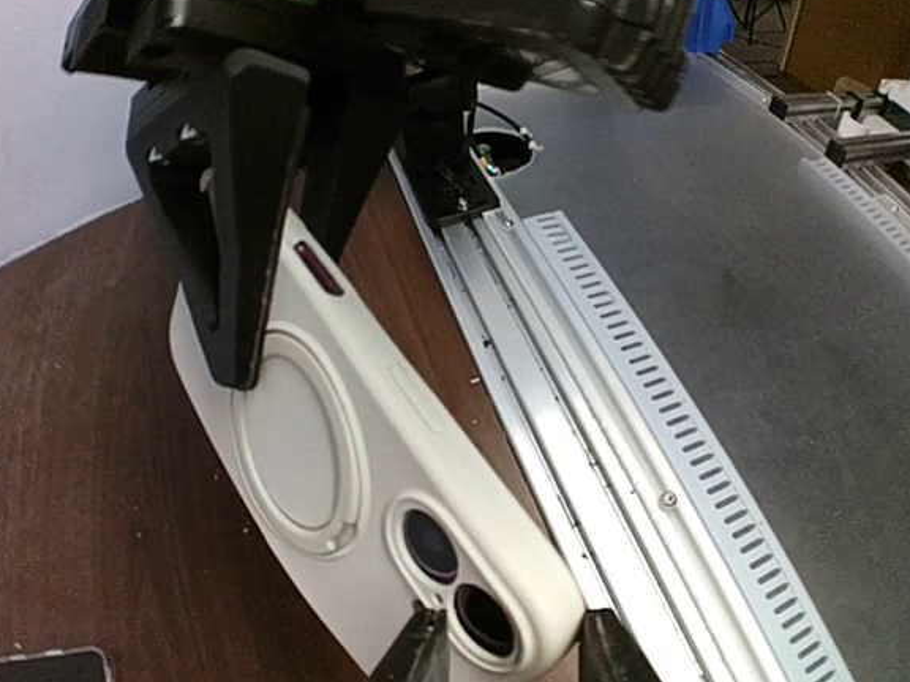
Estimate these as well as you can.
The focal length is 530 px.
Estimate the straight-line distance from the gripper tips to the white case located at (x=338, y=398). 59 millimeters in a straight line.
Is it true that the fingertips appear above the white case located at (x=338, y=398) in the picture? No.
